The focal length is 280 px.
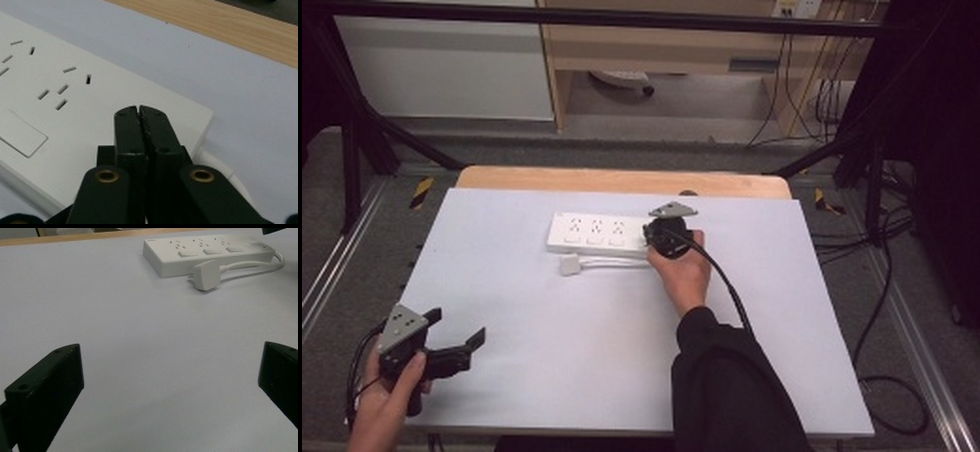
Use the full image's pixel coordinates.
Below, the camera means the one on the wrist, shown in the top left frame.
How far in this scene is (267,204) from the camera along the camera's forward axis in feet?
0.504

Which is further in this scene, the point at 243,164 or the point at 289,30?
the point at 289,30

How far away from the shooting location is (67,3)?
0.816ft

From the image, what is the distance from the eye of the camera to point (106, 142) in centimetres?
13.4

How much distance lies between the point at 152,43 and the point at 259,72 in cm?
8.1

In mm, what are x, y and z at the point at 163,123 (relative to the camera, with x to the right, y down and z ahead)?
(4, 4, 93)

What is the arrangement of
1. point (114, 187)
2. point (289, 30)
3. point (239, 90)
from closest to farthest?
1. point (114, 187)
2. point (239, 90)
3. point (289, 30)

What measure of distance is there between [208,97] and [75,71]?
0.090 meters

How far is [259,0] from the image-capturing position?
5.126 feet

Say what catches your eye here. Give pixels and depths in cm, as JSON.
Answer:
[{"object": "strip", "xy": [0, 84], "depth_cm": 14.8}]

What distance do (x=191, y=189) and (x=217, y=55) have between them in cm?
17.3

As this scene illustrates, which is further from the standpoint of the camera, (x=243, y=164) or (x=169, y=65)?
(x=169, y=65)

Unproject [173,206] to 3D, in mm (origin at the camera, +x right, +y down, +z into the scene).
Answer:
(6, 26, 80)

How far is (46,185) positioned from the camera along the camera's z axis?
0.118 metres

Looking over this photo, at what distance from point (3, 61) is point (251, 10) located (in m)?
1.545

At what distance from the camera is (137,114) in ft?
0.341

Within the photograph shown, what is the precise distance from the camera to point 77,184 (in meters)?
0.120

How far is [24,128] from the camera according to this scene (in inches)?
5.19
